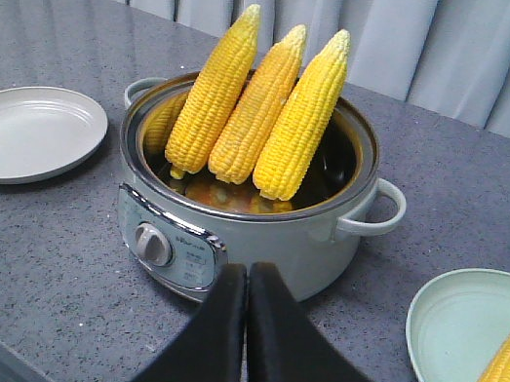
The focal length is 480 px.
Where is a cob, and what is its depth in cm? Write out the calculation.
Pixel: (215, 91)
Endpoints: (173, 176), (258, 6)
Apparent span = √((258 - 173)² + (176 - 6)²) = 190 px
Physical span ≈ 19.5 cm
Distance from the camera = focal length × physical span / apparent span = 480 × 19.5 / 190 = 49.3 cm
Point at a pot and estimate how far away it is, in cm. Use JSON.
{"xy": [196, 223], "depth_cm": 37.3}
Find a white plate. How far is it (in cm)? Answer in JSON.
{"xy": [25, 134], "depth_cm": 62.3}
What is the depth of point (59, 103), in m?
0.671
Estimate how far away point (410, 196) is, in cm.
60.2
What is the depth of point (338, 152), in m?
0.498
